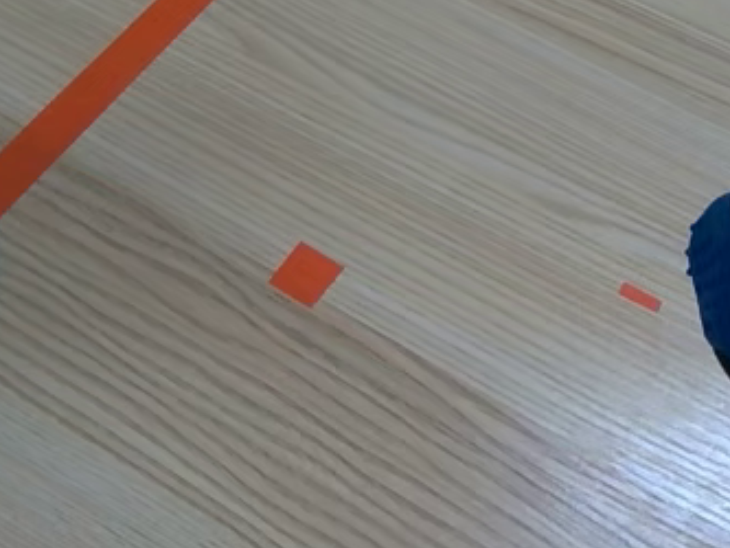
How far is the spot at pixel (553,522) from me, looking through this camera? 275 millimeters
Give the depth of the spot at pixel (167,483) relative to the camera. 277 millimeters
Is the spot at pixel (354,314) or is the spot at pixel (634,55) the farther one from the camera? the spot at pixel (634,55)
Give the depth of the spot at pixel (566,432) relative to the camera. 287 millimeters
Estimate how far from the lens the spot at pixel (500,450) is. 284 millimeters
Find the distance between the spot at pixel (23,511) and the camera. 272 millimeters
